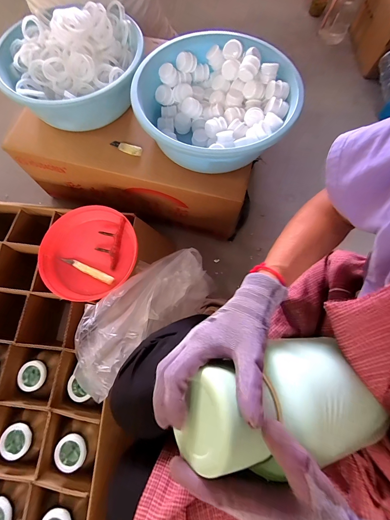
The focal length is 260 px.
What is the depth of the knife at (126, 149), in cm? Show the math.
Edges: (110, 143), (142, 153)
Real size across the line of sight ≈ 8.9 cm
Size in the image = √((142 - 110)² + (153 - 143)²) = 34 px
Depth = focal length × real size / size in the image = 260 × 8.9 / 34 = 68.1 cm
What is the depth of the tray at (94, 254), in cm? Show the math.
Edges: (38, 252), (138, 252)
Real size across the line of sight ≈ 24.6 cm
Size in the image = 138 - 38 = 100 px
Depth = focal length × real size / size in the image = 260 × 24.6 / 100 = 64.0 cm
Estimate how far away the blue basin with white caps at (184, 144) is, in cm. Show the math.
Edges: (130, 100), (304, 100)
Real size across the line of sight ≈ 43.2 cm
Size in the image = 304 - 130 = 174 px
Depth = focal length × real size / size in the image = 260 × 43.2 / 174 = 64.6 cm
